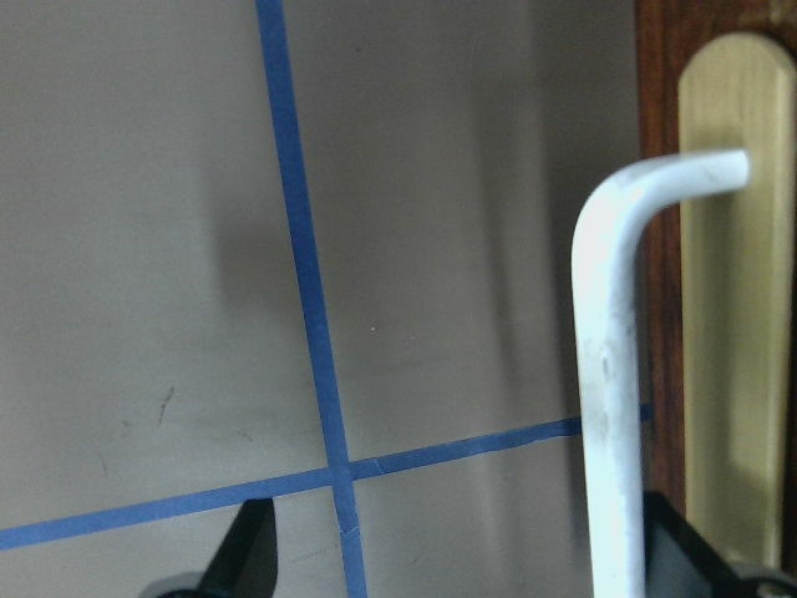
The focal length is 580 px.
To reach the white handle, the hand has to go right.
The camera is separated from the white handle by 0.136 m.
